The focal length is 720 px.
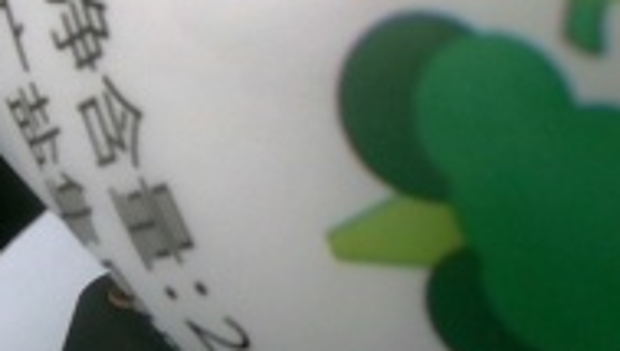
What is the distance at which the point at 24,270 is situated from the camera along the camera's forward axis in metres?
0.337

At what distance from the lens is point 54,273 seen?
319 millimetres

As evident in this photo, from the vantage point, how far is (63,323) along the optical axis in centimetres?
28.9

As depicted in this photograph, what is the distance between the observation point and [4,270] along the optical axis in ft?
1.141
